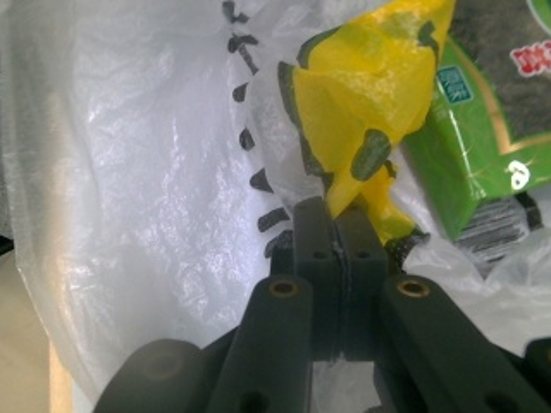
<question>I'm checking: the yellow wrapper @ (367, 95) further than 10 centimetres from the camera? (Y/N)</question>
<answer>N</answer>
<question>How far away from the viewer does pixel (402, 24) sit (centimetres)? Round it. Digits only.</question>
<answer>8</answer>
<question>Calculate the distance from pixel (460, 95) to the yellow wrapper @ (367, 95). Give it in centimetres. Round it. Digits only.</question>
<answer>4</answer>
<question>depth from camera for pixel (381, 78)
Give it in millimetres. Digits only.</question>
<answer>79</answer>
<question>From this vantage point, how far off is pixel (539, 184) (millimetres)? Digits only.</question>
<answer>95</answer>
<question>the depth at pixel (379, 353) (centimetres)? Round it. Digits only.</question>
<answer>7</answer>
